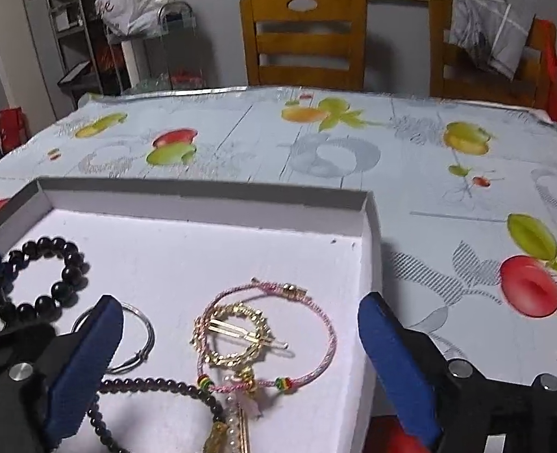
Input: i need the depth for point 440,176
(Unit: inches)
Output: 11.4 inches, roughly.
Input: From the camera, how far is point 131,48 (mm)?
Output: Roughly 1243 millimeters from the viewpoint.
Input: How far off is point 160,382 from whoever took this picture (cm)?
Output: Roughly 15.1 centimeters from the viewpoint.
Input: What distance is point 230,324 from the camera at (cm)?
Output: 18.1 centimeters.
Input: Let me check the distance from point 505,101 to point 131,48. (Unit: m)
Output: roughly 1.421 meters
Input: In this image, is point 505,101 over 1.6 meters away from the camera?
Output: No
